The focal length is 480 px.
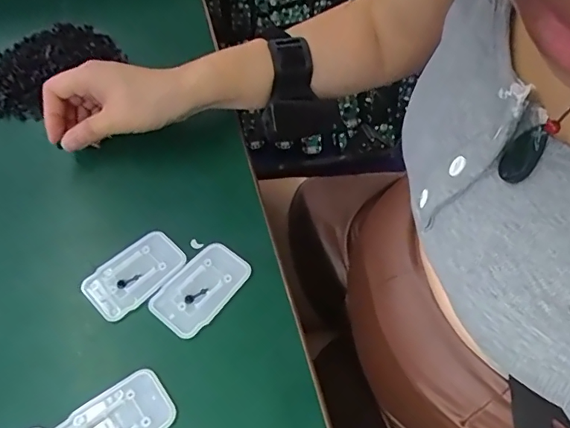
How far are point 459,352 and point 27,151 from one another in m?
0.43

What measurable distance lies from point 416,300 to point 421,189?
0.11 metres

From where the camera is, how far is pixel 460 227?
0.25 meters

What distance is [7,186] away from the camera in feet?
1.62

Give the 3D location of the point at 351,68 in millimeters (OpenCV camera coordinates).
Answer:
(59, -129, 429)

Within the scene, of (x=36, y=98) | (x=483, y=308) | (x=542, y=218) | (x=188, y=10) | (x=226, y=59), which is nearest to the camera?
(x=542, y=218)

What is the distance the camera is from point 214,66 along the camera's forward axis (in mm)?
392

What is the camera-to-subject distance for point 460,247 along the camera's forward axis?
0.821 feet

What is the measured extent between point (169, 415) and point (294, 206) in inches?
10.89

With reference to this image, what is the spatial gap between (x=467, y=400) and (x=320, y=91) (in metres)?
0.28

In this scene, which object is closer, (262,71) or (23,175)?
(262,71)

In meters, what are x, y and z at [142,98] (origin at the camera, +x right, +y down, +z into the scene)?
(-0.112, -0.091, 0.387)

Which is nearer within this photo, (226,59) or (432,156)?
(432,156)

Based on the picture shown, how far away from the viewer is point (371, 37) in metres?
0.42

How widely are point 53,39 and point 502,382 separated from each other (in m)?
0.49

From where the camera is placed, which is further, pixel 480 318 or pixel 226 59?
pixel 226 59

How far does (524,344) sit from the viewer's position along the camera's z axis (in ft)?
0.72

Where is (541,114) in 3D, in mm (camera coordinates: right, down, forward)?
(118, -46, 217)

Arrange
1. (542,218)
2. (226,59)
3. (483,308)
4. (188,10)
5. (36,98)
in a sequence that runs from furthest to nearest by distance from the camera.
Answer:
1. (188,10)
2. (36,98)
3. (226,59)
4. (483,308)
5. (542,218)

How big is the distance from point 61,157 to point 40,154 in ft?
0.06

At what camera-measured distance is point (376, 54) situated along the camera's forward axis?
42.9cm

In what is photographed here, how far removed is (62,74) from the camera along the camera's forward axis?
14.94 inches

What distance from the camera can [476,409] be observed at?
12.89 inches
